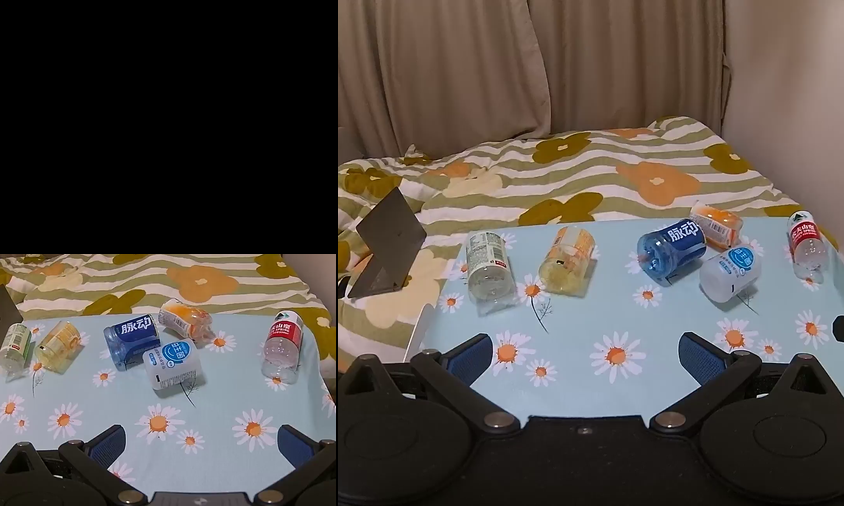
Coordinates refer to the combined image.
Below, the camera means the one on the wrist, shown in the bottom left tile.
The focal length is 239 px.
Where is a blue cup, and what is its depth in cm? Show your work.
Location: (132, 341)
Endpoints: (109, 351), (158, 335)
Size in pixels = sqrt((158 - 109)**2 + (351 - 335)**2) = 52 px
Physical size ~ 8.5 cm
Depth = focal length * physical size / size in pixels = 239 * 8.5 / 52 = 39.1 cm
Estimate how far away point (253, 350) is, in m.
0.426
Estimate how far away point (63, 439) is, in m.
0.303
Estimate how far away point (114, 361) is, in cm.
38.0
